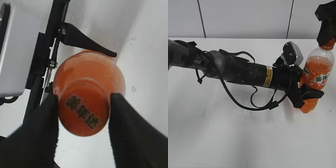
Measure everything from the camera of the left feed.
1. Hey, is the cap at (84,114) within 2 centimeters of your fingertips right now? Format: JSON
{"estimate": true}
